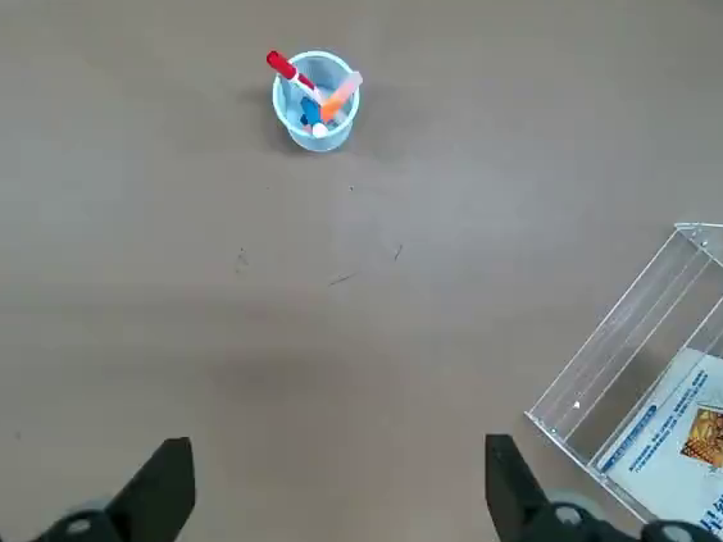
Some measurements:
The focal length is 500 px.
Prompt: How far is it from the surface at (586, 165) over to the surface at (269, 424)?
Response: 52 cm

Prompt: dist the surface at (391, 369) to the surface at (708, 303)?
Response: 42 cm

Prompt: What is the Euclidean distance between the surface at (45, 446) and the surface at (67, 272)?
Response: 22 cm

